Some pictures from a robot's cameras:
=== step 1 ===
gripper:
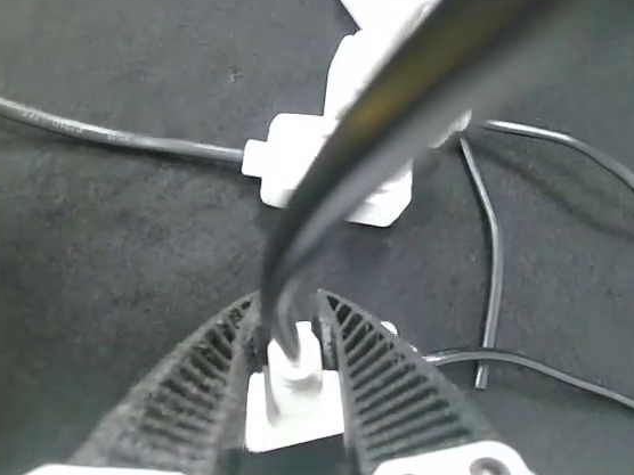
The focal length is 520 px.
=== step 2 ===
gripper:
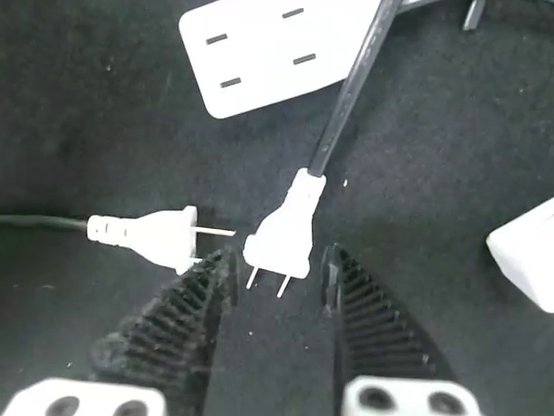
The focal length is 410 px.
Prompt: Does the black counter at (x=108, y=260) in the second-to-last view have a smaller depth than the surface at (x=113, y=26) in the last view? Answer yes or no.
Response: no

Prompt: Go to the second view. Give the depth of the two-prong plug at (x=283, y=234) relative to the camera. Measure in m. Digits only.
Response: 0.142

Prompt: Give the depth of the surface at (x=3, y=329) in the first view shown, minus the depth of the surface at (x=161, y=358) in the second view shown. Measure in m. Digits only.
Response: 0.060

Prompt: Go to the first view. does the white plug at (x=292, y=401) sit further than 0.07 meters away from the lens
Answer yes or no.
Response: yes

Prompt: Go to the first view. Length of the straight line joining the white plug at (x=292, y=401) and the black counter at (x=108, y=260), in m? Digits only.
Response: 0.078

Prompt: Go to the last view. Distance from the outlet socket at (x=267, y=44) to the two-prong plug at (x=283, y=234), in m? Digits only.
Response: 0.061

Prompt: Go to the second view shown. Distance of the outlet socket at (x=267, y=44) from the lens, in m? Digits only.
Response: 0.113

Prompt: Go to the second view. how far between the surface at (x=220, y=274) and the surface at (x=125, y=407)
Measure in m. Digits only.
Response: 0.047

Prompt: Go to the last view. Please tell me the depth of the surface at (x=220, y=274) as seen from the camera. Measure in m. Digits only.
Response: 0.116

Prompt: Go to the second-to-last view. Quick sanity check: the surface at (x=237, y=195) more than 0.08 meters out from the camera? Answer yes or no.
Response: yes

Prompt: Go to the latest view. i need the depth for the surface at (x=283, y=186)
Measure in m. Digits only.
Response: 0.149

